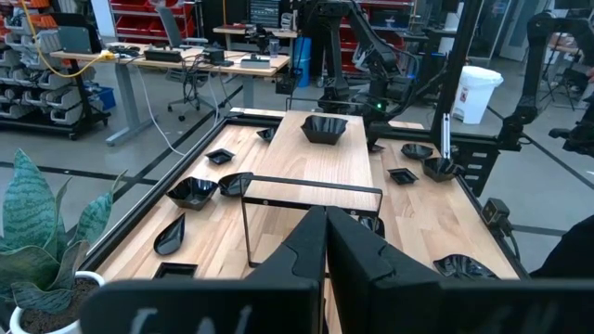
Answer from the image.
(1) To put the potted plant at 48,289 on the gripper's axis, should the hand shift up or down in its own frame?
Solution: Down
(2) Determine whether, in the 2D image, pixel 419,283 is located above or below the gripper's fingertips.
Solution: Below
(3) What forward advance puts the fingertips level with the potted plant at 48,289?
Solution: 17.2 centimetres
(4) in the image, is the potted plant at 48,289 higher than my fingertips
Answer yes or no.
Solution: No
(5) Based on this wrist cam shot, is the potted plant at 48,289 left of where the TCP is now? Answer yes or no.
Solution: Yes
